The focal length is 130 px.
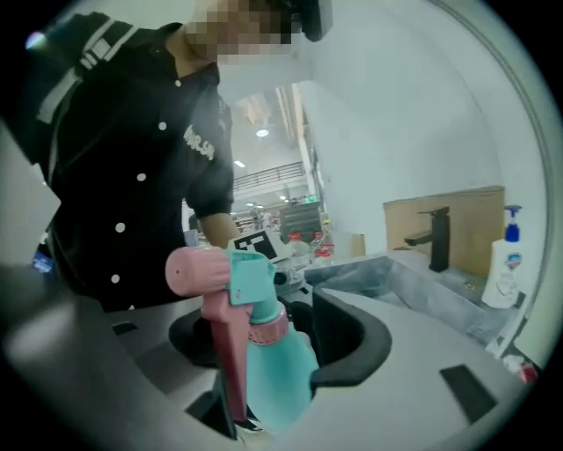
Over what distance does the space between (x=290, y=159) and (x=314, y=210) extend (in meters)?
4.11

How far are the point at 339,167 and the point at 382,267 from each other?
116.9 centimetres

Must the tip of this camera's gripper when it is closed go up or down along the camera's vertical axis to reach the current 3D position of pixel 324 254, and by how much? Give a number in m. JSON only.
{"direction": "down", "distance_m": 0.215}

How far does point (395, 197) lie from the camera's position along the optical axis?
0.55 metres

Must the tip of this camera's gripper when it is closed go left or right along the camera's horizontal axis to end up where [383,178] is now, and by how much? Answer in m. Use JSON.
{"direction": "right", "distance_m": 0.601}

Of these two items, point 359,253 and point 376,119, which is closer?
point 376,119

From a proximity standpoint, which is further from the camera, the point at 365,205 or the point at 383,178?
the point at 365,205

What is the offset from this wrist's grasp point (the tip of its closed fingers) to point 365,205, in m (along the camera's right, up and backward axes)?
(0.682, 0.179, -0.816)

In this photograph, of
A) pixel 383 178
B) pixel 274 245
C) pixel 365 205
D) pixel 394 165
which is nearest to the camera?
pixel 274 245

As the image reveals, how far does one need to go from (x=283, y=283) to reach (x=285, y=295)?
0.02 m

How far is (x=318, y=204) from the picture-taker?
1.53m

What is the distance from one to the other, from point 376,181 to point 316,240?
831mm

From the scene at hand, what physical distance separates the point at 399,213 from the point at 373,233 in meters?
0.39

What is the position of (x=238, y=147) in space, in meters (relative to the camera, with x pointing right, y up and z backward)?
(-1.531, 2.848, -4.584)

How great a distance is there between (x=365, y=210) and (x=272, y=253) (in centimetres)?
102.4

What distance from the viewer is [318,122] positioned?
5.140ft

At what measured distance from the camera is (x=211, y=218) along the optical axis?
38.3 cm

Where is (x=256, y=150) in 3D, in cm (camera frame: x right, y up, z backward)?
(-87.2, 279.3, -476.4)

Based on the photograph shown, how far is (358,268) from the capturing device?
18.51 inches

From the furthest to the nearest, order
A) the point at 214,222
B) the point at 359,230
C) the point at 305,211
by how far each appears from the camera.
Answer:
the point at 305,211 → the point at 359,230 → the point at 214,222

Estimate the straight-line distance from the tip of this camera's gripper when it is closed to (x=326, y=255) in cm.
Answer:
105.6

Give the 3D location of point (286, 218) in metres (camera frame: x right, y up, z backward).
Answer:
(0.094, 0.038, -1.663)

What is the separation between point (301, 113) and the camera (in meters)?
3.76

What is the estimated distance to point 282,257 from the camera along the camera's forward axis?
186 mm

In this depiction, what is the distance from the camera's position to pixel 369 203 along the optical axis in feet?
2.82

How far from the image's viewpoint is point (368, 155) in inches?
28.33

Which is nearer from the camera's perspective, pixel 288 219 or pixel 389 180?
pixel 389 180
